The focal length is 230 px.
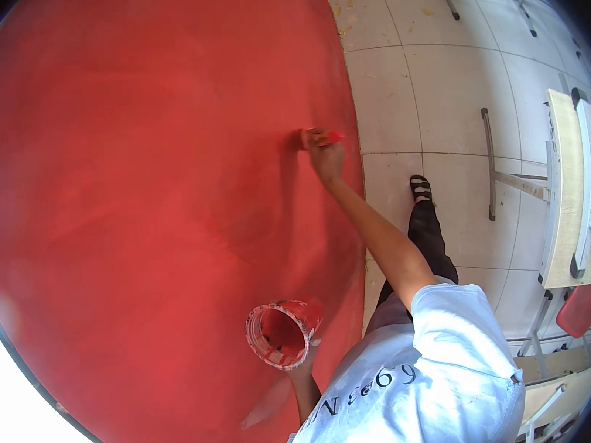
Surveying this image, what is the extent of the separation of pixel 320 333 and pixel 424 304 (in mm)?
588

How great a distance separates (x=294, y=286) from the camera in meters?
0.568

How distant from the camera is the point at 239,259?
0.394 m

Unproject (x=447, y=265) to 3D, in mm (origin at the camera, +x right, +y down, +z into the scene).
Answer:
(409, 111, 503)

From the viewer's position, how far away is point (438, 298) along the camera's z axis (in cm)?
22.4

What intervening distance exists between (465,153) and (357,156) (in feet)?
1.866

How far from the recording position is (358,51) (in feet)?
3.072

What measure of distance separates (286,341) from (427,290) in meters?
0.213

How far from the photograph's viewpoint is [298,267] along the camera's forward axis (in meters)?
0.587

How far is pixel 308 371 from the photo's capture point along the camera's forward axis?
0.971 feet

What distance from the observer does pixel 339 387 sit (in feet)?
0.813

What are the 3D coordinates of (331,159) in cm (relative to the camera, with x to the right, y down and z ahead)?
(6.9, -11.8, 42.1)

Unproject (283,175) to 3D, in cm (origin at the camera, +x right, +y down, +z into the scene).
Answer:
(-2.6, -10.4, 51.2)

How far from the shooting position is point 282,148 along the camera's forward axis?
19.36 inches

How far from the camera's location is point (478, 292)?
227 mm
